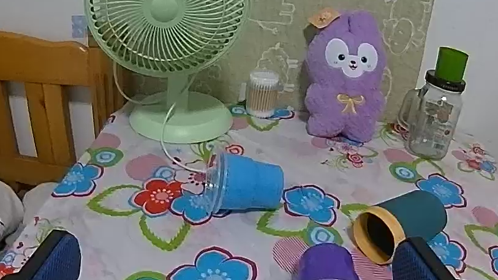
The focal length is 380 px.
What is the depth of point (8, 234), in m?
0.549
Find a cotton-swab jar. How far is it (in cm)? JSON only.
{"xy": [264, 92], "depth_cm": 66.8}
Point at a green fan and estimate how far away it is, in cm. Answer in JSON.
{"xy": [169, 23], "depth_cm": 45.7}
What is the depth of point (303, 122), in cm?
67.8
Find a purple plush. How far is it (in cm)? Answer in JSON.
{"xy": [343, 84], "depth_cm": 59.7}
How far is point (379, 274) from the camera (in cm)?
35.6
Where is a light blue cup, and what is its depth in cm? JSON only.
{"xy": [245, 182], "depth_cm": 41.2}
